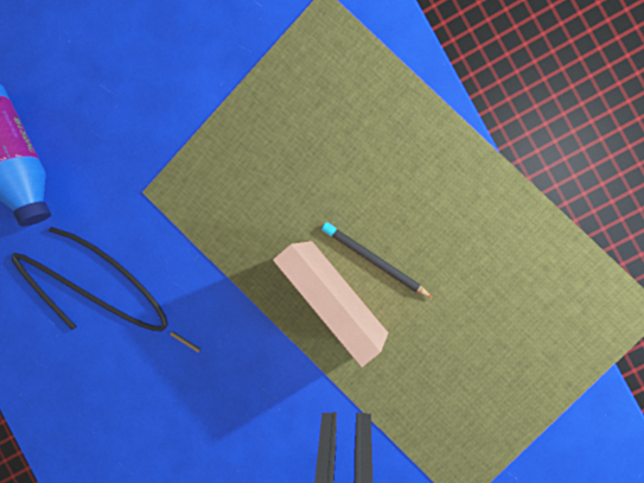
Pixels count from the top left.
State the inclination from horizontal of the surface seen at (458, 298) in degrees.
0

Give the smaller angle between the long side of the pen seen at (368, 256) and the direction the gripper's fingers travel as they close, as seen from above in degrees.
31

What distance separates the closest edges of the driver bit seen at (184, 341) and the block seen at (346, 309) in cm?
13.8

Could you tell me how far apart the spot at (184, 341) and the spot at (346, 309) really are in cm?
19.9

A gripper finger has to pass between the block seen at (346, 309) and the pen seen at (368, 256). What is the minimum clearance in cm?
1.6

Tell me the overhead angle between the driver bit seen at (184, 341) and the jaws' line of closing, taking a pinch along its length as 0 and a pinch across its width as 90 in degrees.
29

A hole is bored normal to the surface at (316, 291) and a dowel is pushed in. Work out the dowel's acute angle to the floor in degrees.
90

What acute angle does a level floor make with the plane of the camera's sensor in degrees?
12

